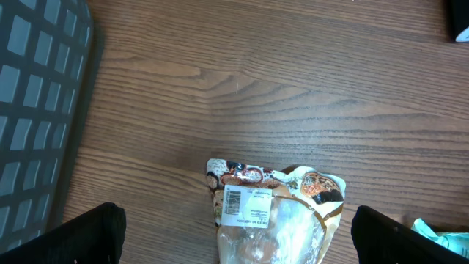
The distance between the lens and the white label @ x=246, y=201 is 240 millimetres.
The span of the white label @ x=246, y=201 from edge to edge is 48 millimetres.
